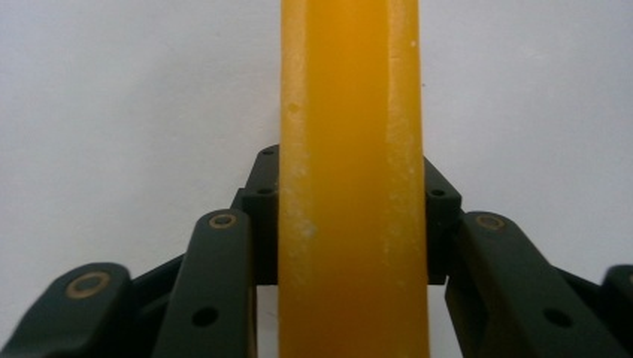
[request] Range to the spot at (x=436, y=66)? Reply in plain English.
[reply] The spot at (x=436, y=66) lies at roughly 13.6 cm from the camera.
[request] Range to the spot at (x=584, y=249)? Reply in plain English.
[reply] The spot at (x=584, y=249) lies at roughly 13.4 cm from the camera.
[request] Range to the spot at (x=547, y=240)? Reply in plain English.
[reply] The spot at (x=547, y=240) lies at roughly 13.3 cm from the camera.
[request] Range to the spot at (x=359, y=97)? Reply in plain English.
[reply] The spot at (x=359, y=97) lies at roughly 6.4 cm from the camera.
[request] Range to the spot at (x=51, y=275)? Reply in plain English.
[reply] The spot at (x=51, y=275) lies at roughly 12.3 cm from the camera.
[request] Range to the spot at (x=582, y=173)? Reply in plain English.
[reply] The spot at (x=582, y=173) lies at roughly 13.6 cm from the camera.
